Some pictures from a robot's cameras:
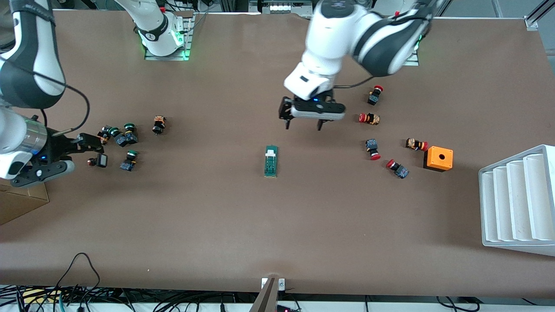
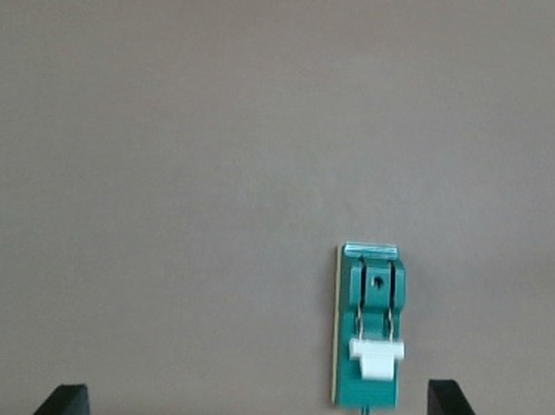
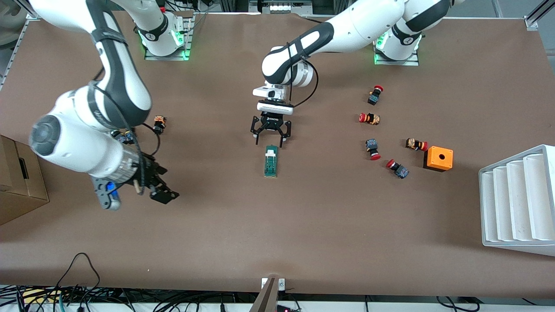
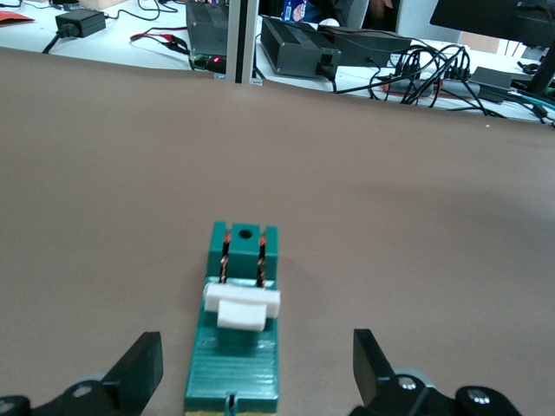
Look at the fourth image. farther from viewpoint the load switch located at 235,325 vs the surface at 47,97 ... The surface at 47,97.
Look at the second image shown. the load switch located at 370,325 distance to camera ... 416 mm.
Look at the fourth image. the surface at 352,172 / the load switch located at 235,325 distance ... 261 mm.
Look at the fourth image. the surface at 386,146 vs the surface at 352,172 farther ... The surface at 386,146.
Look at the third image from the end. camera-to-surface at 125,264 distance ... 438 mm.
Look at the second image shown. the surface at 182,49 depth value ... 465 mm.
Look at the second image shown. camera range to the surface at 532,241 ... 472 mm.
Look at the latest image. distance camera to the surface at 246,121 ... 436 mm.
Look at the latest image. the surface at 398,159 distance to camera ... 416 mm.
